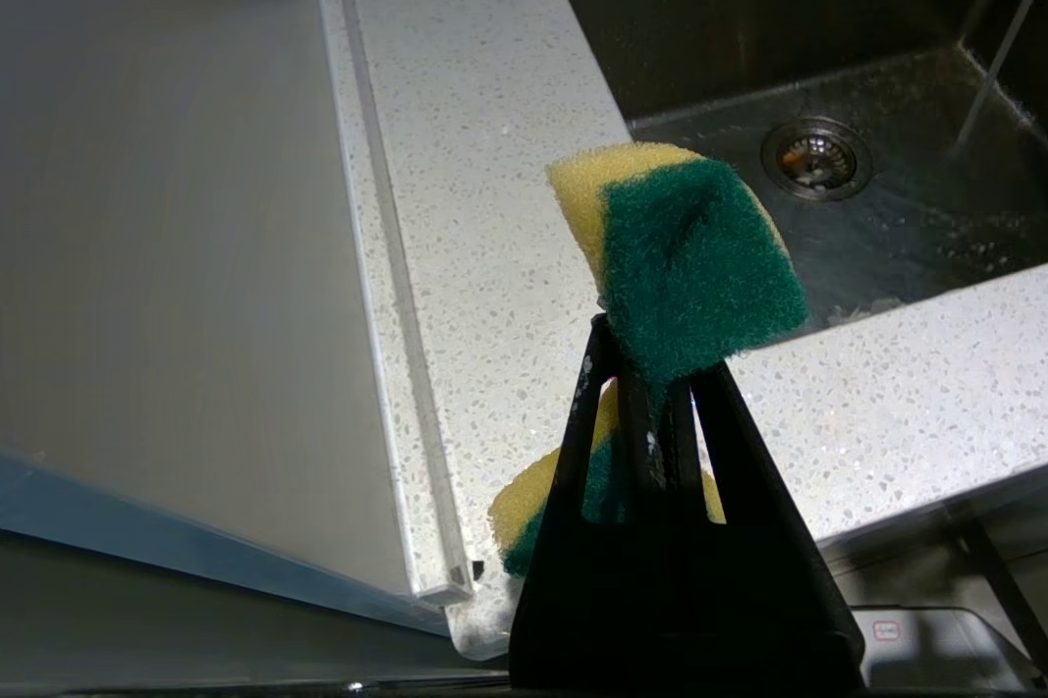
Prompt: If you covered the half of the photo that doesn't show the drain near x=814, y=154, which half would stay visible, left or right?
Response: right

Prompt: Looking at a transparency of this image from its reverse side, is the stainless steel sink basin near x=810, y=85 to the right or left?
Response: left

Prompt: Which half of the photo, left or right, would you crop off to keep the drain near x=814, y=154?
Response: left

